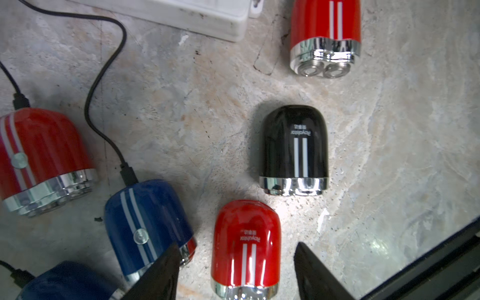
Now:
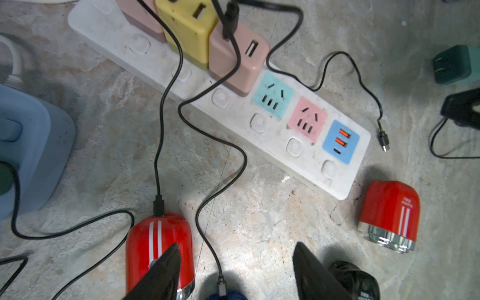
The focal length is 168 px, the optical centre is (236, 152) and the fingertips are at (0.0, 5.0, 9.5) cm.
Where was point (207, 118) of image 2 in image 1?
out of view
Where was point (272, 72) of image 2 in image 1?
out of view
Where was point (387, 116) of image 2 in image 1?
out of view
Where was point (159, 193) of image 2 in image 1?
[18, 92]
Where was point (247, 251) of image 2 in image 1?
[161, 136]
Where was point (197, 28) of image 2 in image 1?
out of view
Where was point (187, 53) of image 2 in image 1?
out of view
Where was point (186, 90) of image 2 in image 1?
out of view
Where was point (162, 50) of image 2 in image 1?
out of view
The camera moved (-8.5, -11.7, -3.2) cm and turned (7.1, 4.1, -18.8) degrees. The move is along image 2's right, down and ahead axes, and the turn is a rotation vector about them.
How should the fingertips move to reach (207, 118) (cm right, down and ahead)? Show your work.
Match in image 1: out of view, so can't triangulate
Depth by eye ≈ 16.7 cm
Right of the camera ≈ -2.9 cm
Down from the camera ≈ -3.1 cm
Offset = (right, down, depth) − fingertips = (-2.9, -3.1, 16.7) − (0.0, 5.0, 9.5) = (-2.9, -8.1, 7.2) cm
Between the fingers? no
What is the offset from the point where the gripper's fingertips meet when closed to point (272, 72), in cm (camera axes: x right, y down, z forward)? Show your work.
Match in image 1: out of view, so can't triangulate
Depth by eye ≈ 17.0 cm
Right of the camera ≈ 3.6 cm
Down from the camera ≈ -7.6 cm
Offset = (right, down, depth) − fingertips = (3.6, -7.6, 17.0) − (0.0, 5.0, 9.5) = (3.6, -12.6, 7.5) cm
Between the fingers? no
